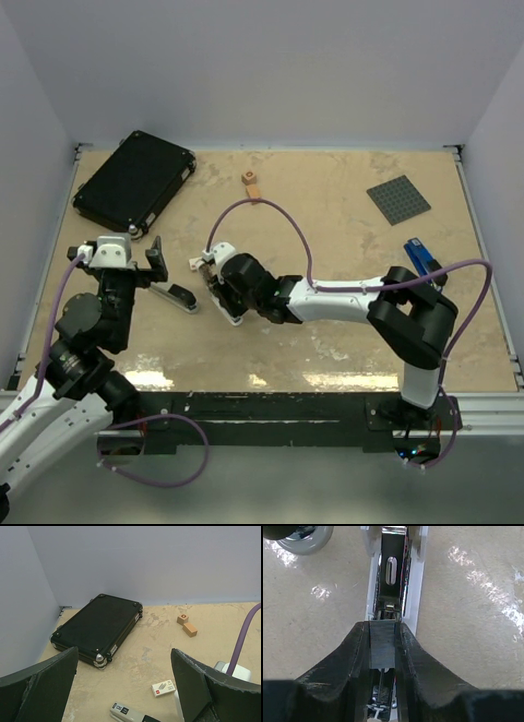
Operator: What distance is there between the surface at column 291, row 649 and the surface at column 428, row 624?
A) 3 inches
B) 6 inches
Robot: A)
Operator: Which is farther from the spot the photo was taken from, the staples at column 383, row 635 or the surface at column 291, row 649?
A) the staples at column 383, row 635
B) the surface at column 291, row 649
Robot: B)
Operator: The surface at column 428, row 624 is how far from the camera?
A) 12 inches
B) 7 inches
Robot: B)
